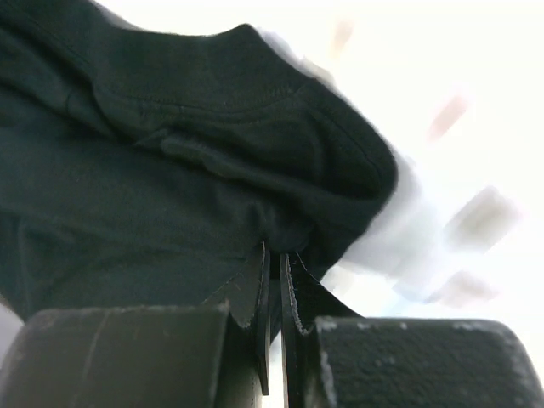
### Tell me the distance from the viewpoint to the surface at (404, 131). Measure in cm. Answer in a sentence.
Seen from the camera, the surface at (404, 131) lies at a depth of 11.0 centimeters.

### Say whether the surface at (192, 19) is located less than 20 centimeters from the camera that shot this.
yes

### Find the depth of the surface at (6, 144). Measure in cm. Answer in a sentence.
Seen from the camera, the surface at (6, 144) lies at a depth of 19.3 centimeters.

### Let me check the distance from the surface at (55, 289) to the surface at (243, 255). Measure in cm. Answer in a sentence.
A string stretched from the surface at (55, 289) to the surface at (243, 255) would measure 14.8 centimeters.

### How far does the surface at (55, 289) lie from the point of view of this shot in cm? Answer in a sentence.
The surface at (55, 289) has a depth from the camera of 22.0 centimeters.

### Tell me the distance between the camera and the surface at (418, 199). Measure in cm. Answer in a sentence.
Seen from the camera, the surface at (418, 199) lies at a depth of 12.0 centimeters.

